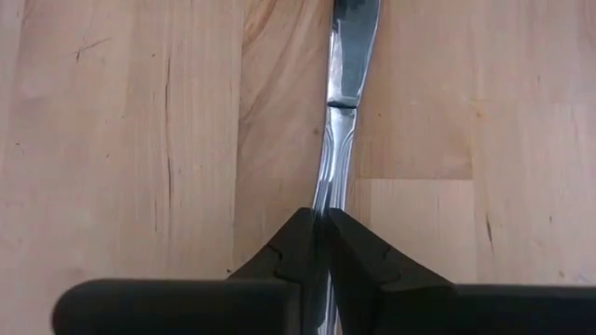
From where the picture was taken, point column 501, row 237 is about 4 in away.
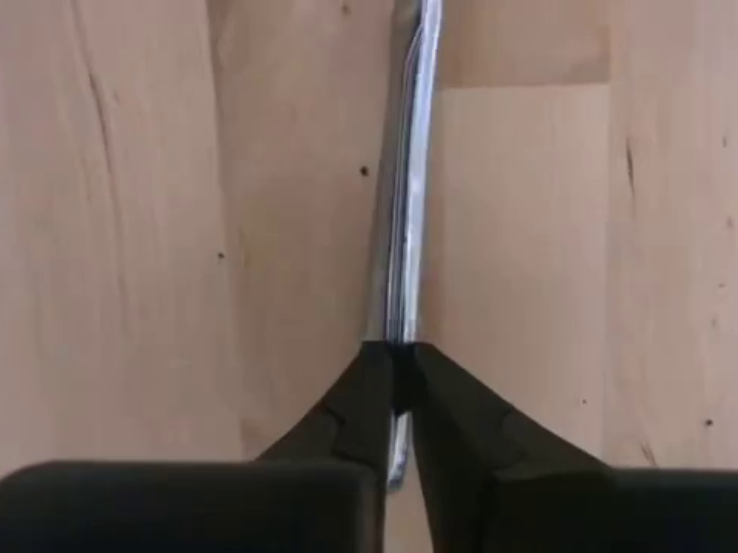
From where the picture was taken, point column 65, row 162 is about 4 in away.
